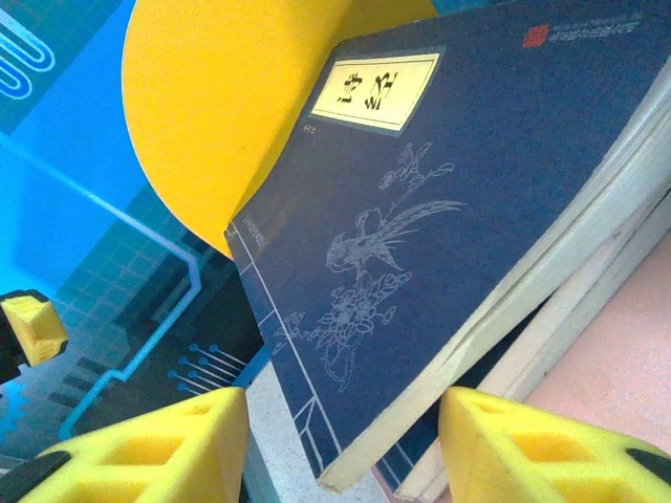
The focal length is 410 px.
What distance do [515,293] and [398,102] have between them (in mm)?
92

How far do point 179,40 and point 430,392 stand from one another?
20.2cm

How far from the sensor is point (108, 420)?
846mm

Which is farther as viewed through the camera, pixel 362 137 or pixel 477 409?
pixel 362 137

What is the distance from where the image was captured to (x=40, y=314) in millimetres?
305

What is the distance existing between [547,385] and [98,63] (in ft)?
2.482

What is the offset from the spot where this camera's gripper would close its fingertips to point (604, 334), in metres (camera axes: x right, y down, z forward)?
(0.068, -0.014, 0.013)

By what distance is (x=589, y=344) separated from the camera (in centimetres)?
10.7

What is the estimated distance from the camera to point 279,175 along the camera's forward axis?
221 mm

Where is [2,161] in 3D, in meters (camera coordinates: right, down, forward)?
(-0.514, -0.144, 0.624)

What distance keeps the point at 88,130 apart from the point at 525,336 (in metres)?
0.751

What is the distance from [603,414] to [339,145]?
13.3 cm

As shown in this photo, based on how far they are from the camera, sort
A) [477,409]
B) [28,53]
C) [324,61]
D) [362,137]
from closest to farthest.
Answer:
[477,409]
[362,137]
[324,61]
[28,53]

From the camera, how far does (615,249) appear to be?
0.326 feet

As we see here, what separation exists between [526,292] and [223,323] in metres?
0.858

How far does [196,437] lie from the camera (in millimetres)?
67

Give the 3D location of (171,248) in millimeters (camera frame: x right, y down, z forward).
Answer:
(-316, -13, 782)

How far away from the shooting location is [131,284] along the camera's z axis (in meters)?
0.772

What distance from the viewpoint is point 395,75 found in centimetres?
16.0

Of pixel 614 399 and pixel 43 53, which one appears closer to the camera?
pixel 614 399

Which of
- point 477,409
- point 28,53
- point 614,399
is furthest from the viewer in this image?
point 28,53

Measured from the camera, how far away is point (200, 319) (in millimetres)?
858

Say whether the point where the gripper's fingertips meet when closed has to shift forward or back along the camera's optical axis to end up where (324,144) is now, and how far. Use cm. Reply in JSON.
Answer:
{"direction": "forward", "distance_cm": 9.6}

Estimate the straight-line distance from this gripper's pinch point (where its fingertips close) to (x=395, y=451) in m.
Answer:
0.023

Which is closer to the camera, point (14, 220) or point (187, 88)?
point (187, 88)

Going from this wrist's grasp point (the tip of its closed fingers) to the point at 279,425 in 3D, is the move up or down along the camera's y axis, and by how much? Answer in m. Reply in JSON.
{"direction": "down", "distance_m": 0.279}

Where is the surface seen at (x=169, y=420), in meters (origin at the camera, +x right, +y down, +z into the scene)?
(-0.030, 0.030, 0.074)
